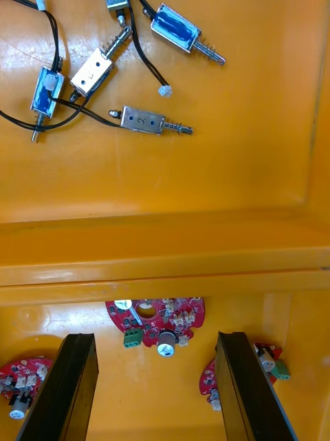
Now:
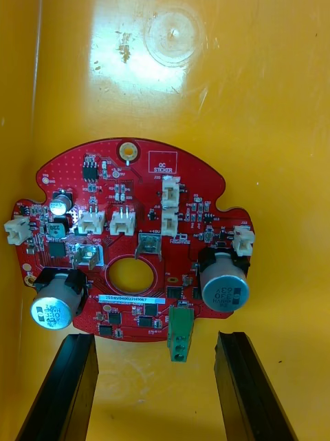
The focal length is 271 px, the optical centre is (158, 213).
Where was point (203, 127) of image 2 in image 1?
[51, 338]
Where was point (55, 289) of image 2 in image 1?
[16, 405]
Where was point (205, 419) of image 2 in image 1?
[103, 427]
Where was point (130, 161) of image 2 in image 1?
[26, 364]
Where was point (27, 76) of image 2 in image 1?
out of view
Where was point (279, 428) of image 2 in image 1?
on the gripper
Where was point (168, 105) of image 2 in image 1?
[35, 334]
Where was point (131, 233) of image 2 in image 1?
[34, 384]
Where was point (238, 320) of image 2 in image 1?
[96, 391]
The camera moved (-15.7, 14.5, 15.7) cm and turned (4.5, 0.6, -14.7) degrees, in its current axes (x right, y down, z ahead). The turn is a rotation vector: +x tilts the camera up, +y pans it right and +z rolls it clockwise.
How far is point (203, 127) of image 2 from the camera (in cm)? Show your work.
Same point in image 1: (51, 338)
Lens distortion: small
Corrected for the turn = (51, 338) rotated by (-4.5, -0.6, 14.7) degrees = (12, 332)
Disparity in y = 332 − 127 = 205 px
Pixels from centre = 332 − 213 = 119 px
Depth = (focal length × move down − pixels from centre × move ahead) / disparity = (271 × 14.5 − 119 × 15.7) / 205 = (3929.5 − 1868.3) / 205 = 2061.2 / 205 = 10.1 cm
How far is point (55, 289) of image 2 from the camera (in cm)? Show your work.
Same point in image 1: (16, 405)
Lens distortion: small
Corrected for the turn = (16, 405) rotated by (-4.5, -0.6, 14.7) degrees = (-46, 393)
Disparity in y = 393 − 289 = 104 px
Pixels from centre = 393 − 213 = 180 px
Depth = (focal length × move down − pixels from centre × move ahead) / disparity = (271 × 14.5 − 180 × 15.7) / 104 = (3929.5 − 2826) / 104 = 1103.5 / 104 = 10.6 cm
